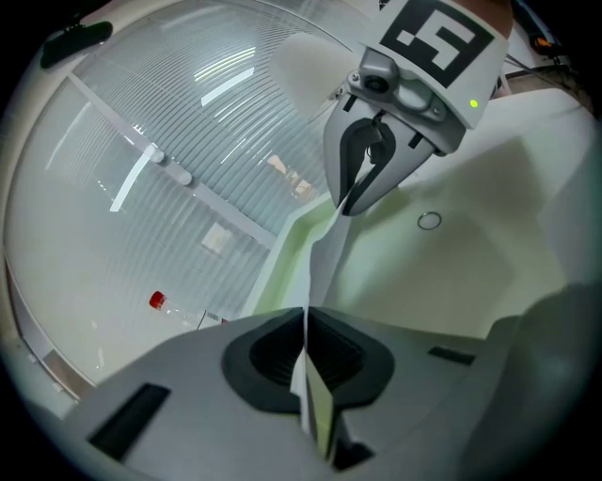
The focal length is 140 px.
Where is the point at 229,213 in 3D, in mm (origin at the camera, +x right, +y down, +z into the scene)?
(-169, -59, 300)

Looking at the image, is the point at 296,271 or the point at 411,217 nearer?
the point at 411,217

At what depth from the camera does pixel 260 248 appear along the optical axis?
1.177 feet

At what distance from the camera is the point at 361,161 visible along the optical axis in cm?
14.4

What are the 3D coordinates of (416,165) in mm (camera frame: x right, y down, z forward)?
(91, -59, 88)

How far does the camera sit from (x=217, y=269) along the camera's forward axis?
326 mm

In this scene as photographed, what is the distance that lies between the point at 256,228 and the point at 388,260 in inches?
11.08

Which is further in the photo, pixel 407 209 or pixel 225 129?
pixel 225 129

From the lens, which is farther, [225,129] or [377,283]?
[225,129]

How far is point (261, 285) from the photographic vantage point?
22.7 cm

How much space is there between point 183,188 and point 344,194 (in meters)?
0.36

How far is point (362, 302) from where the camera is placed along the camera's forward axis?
5.46 inches

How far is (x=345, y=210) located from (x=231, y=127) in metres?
0.40

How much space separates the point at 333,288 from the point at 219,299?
31.9 cm

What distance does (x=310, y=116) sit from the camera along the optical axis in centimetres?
26.1

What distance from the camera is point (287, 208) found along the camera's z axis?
0.39 metres

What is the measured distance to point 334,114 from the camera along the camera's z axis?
10.4 cm
